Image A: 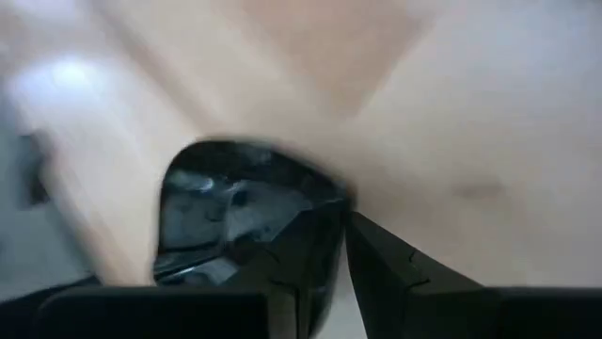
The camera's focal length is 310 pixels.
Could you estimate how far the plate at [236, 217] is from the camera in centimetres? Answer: 11.5 cm.
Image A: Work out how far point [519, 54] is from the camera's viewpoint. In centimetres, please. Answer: 8.6 cm.
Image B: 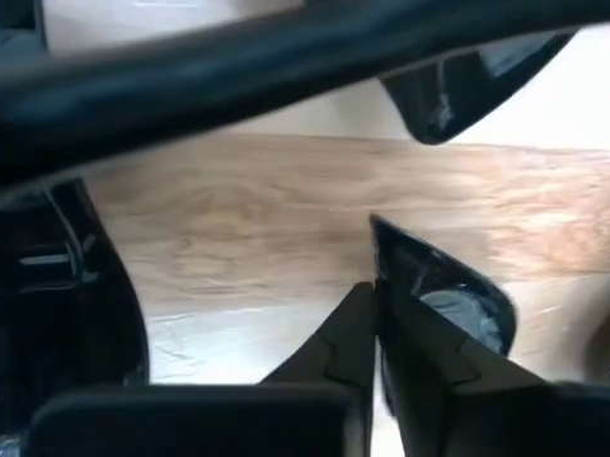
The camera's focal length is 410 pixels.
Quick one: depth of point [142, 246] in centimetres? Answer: 9.7 cm.
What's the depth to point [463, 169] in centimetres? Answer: 11.0 cm.
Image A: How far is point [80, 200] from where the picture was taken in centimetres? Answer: 23.1 cm.
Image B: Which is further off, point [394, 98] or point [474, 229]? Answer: Point [474, 229].
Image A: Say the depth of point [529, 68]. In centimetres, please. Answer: 8.5 cm.
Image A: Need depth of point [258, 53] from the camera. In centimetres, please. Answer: 13.3 cm.
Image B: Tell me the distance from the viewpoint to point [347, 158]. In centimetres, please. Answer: 10.1 cm.
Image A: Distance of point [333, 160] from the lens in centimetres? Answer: 12.0 cm.
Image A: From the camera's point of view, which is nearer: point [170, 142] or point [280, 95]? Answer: Point [280, 95].
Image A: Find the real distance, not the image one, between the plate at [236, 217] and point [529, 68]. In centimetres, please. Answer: 10.5 cm.
